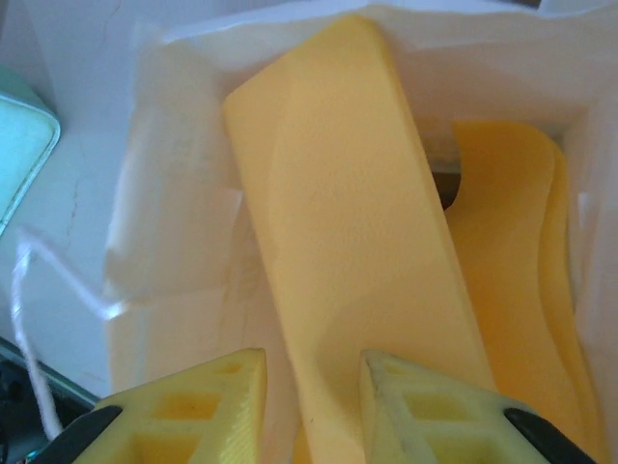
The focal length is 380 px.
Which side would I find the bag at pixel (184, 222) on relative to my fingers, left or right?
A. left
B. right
A.
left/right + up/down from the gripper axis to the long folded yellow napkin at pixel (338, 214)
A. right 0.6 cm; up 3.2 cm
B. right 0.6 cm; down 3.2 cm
A.
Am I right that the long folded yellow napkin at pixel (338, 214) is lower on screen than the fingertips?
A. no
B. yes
A.
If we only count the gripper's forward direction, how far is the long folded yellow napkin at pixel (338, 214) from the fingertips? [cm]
2.1 cm
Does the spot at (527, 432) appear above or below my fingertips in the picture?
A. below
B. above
A.
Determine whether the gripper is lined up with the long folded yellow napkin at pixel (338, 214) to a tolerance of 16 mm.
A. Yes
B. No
B.
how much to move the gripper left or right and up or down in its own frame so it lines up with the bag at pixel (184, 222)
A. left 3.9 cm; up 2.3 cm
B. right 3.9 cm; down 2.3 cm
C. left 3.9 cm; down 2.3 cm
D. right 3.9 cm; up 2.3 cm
A.
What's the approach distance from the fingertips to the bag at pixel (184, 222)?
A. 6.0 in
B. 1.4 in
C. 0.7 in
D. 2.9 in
B.
